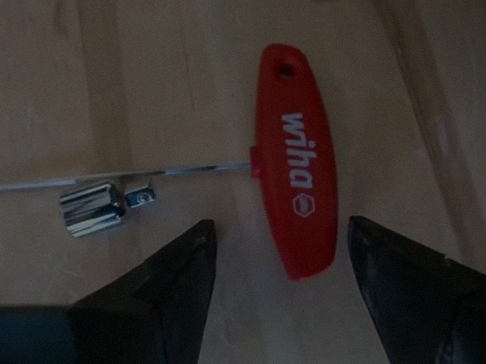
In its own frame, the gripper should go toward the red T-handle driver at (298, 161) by zero centimetres right and three centimetres up.
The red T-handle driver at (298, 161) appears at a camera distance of ten centimetres.
